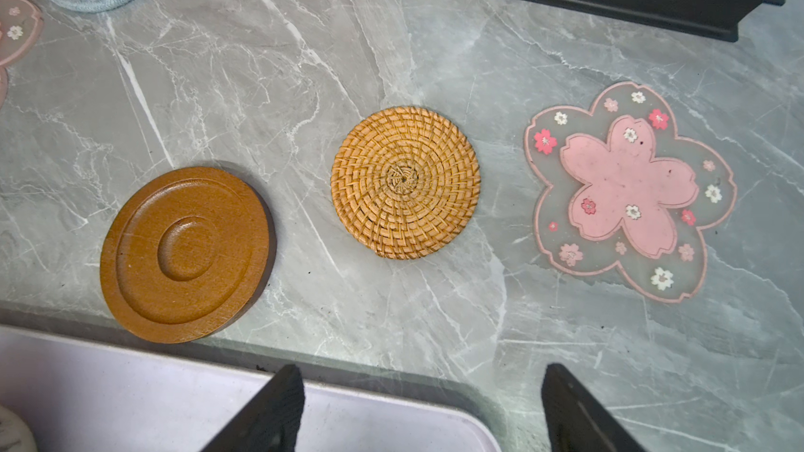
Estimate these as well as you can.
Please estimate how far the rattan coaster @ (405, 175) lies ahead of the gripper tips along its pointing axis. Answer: Only counting the approach direction, the rattan coaster @ (405, 175) is forward of the fingertip plane by 16 centimetres.
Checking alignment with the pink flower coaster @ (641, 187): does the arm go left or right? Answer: Compared with the jaws, the pink flower coaster @ (641, 187) is off to the right.
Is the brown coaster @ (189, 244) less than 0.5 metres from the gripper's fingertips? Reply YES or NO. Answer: YES.
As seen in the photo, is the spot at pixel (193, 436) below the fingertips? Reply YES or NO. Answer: YES.
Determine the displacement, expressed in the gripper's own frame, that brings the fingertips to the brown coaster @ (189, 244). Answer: Using the gripper's own axes, the move from the fingertips to the brown coaster @ (189, 244) is 16 centimetres left, 4 centimetres down and 12 centimetres forward.
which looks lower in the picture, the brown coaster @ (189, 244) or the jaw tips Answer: In the picture, the jaw tips appear lower than the brown coaster @ (189, 244).
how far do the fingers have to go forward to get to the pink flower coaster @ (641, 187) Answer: Projected onto the approach axis, the distance from the fingertips to the pink flower coaster @ (641, 187) comes to 16 centimetres.
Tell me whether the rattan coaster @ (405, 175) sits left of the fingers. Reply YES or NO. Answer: YES.
